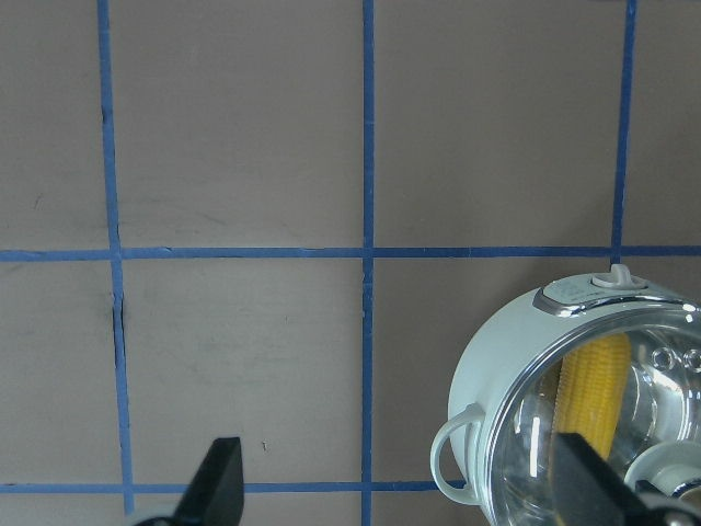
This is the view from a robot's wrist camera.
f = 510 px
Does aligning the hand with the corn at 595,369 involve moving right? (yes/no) yes
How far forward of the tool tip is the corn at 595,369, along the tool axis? About 24.2 centimeters.
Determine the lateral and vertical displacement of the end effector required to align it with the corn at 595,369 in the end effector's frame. Right: 18.2 centimeters, then down: 5.3 centimeters.
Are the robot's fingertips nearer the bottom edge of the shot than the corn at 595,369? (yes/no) Yes.
